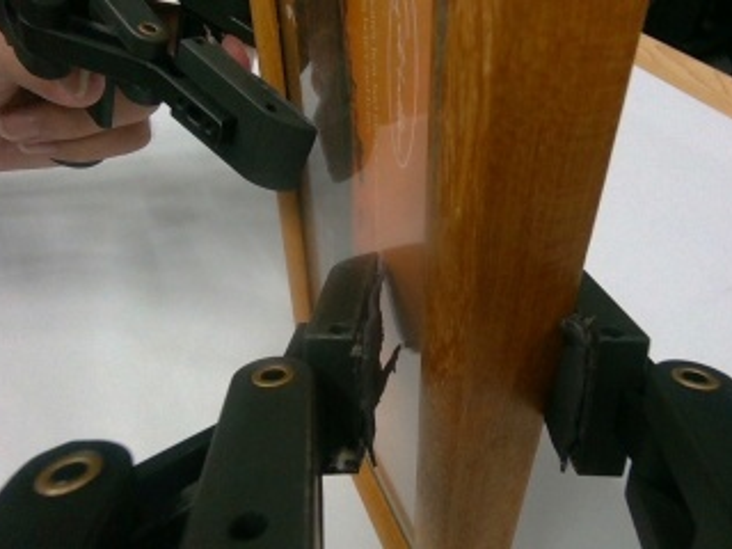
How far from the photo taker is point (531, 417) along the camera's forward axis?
0.08 metres

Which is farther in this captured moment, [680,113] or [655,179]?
[680,113]

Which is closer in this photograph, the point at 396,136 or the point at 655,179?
the point at 396,136

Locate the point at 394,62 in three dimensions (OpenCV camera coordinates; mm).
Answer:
(4, -30, 70)

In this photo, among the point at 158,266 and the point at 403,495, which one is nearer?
the point at 403,495

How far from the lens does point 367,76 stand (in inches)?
3.18

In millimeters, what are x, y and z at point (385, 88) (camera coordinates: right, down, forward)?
(3, -28, 74)

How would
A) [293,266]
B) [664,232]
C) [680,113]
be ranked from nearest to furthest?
[293,266] → [664,232] → [680,113]

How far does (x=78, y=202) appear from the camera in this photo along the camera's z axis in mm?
300

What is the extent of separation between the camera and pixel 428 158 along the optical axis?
6.4cm

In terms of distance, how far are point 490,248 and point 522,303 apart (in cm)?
1.2

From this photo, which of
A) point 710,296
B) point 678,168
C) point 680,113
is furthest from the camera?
point 680,113

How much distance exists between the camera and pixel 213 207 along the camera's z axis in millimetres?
289

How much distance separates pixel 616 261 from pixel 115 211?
276 mm

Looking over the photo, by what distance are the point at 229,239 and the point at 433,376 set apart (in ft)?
0.71

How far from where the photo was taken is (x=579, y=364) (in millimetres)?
71

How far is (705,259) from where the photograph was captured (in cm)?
24.2

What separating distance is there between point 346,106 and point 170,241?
8.17 inches

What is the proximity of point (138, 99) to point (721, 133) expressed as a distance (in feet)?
1.11

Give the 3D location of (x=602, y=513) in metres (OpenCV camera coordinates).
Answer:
(0.086, 0.087, 0.174)

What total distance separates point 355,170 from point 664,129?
0.990 ft

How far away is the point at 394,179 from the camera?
3.06 inches

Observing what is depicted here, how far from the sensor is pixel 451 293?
0.218 feet
